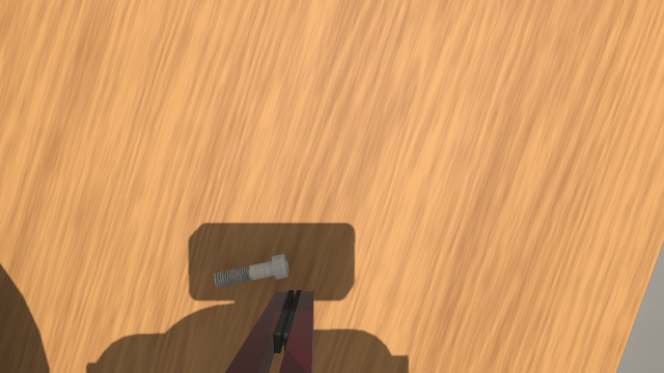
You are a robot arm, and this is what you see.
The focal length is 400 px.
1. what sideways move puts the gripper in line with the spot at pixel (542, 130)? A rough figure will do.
It comes to 10 cm to the right.
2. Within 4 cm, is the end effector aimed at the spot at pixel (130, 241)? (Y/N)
N
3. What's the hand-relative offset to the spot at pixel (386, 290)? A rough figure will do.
The fingertips need to go 4 cm to the right, 0 cm up and 1 cm forward.
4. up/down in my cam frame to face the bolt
Up, as the camera sees it.
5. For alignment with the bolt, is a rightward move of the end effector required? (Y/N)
N
